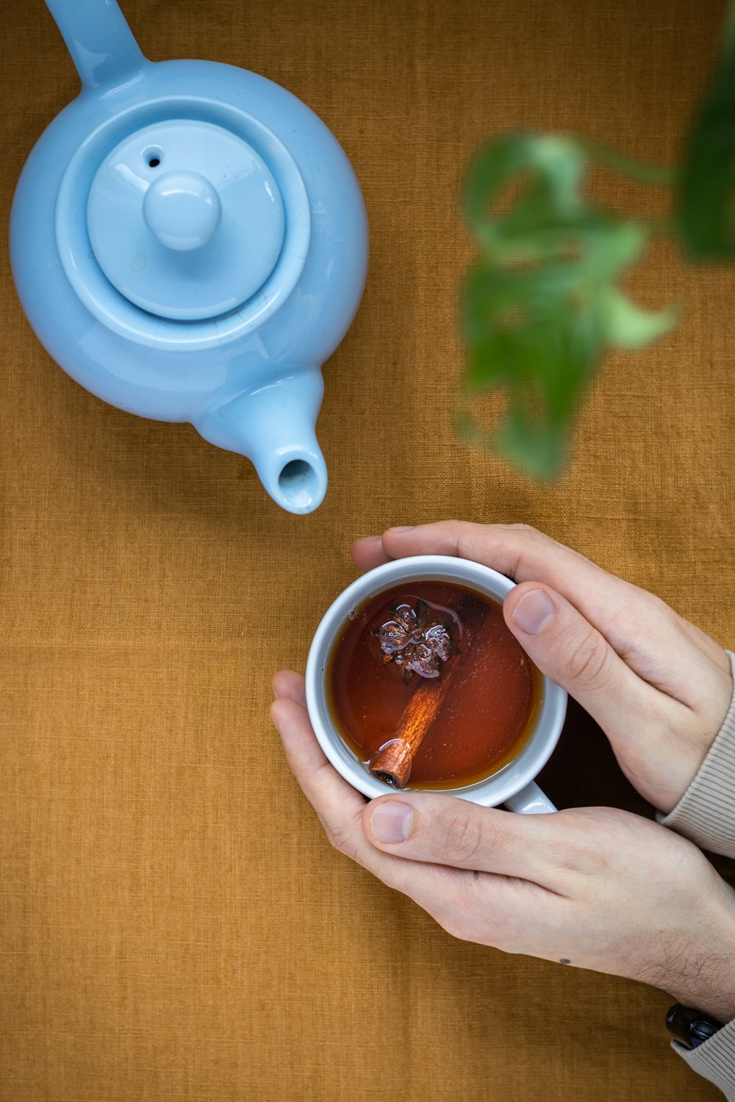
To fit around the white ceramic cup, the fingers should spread 94 millimetres.
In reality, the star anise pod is 30 millimetres wide.
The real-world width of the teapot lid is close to 64 millimetres.
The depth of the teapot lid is 399 millimetres.
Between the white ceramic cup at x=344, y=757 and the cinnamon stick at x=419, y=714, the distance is 38 millimetres.
